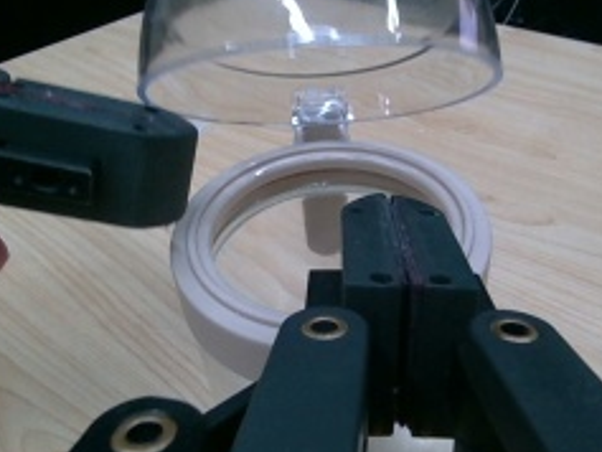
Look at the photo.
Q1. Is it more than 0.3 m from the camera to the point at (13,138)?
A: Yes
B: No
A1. B

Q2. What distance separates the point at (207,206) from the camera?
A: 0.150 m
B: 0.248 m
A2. A

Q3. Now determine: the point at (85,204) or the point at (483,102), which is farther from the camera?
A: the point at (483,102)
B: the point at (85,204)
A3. A

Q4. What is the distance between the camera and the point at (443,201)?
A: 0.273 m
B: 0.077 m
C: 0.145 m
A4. C

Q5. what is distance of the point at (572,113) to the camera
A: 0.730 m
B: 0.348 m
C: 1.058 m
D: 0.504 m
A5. B

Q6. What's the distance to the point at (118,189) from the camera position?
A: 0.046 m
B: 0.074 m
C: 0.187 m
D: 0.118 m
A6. D

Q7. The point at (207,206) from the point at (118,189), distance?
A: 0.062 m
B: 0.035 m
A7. B

